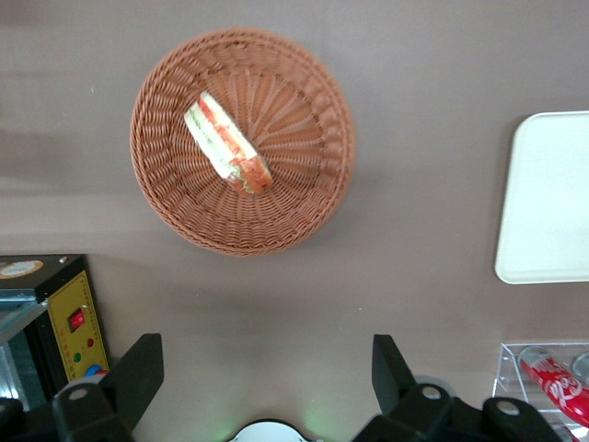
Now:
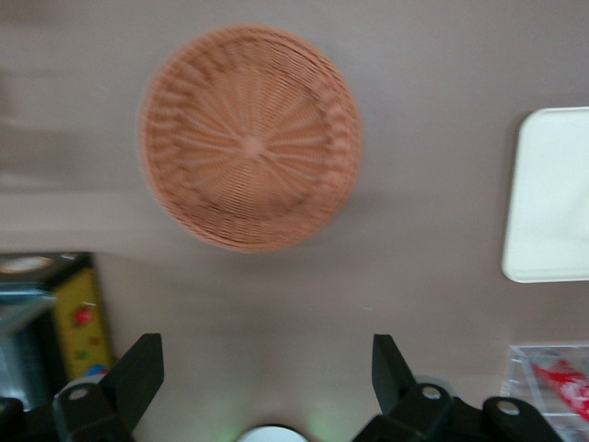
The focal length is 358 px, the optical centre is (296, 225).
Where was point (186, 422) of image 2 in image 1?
[183, 417]
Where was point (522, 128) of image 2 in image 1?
[516, 131]
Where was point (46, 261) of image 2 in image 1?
[40, 265]
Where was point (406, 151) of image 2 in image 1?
[400, 154]
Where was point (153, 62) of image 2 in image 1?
[142, 64]
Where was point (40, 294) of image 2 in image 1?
[35, 300]
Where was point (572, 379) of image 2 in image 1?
[560, 378]
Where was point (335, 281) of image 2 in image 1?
[329, 282]
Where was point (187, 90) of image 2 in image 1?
[178, 94]
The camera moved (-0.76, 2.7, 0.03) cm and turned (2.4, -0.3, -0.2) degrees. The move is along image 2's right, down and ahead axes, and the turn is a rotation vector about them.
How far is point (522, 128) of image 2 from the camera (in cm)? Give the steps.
In image 1: (516, 131)
Lens distortion: small
Corrected for the turn = (516, 131) rotated by (-2.4, 0.3, 0.2) degrees = (517, 147)
Shift in y = 147 - 128 = 19 px
Pixels from centre = 147 - 225 = -78 px
Depth = (focal length · move down - pixels from centre · move ahead) / shift = (358 · 2.7 - (-78) · 0.03) / 19 = (966.6 - (-2.34)) / 19 = 968.94 / 19 = 51.0 cm
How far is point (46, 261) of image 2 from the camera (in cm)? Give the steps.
In image 1: (40, 265)
Lens distortion: small
Corrected for the turn = (40, 265) rotated by (-2.4, 0.3, 0.2) degrees = (41, 279)
Shift in y = 279 - 261 = 18 px
Pixels from centre = 279 - 225 = 54 px
Depth = (focal length · move down - pixels from centre · move ahead) / shift = (358 · 2.7 - 54 · 0.03) / 18 = (966.6 - 1.62) / 18 = 964.98 / 18 = 53.6 cm
